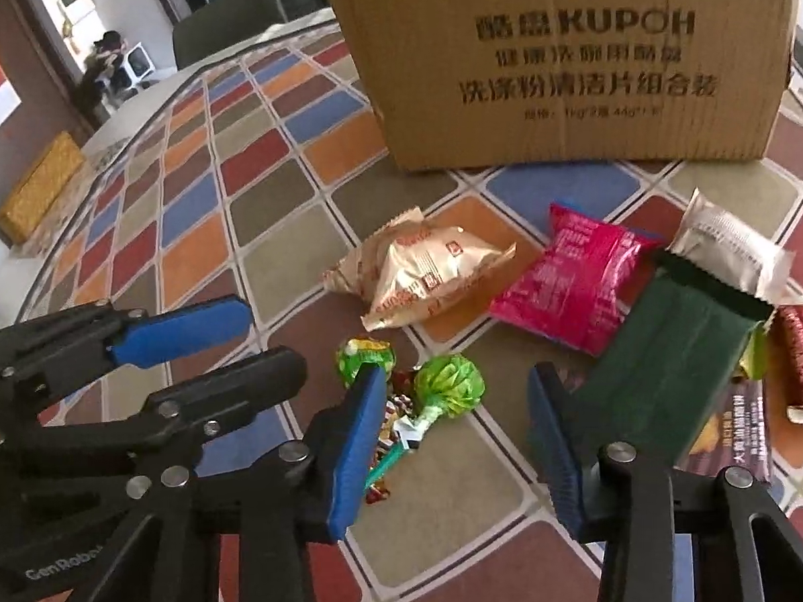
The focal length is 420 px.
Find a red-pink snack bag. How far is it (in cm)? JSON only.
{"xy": [563, 297], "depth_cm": 15.5}
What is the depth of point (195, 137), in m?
0.42
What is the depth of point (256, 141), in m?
0.36
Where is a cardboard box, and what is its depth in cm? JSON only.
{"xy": [567, 25], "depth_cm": 16.0}
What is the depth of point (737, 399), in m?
0.12
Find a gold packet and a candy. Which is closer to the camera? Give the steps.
Gold packet: at (429, 267), depth ≈ 16.5 cm
Candy: at (802, 315), depth ≈ 12.6 cm
Comparison: 12.6 < 16.5
Answer: candy
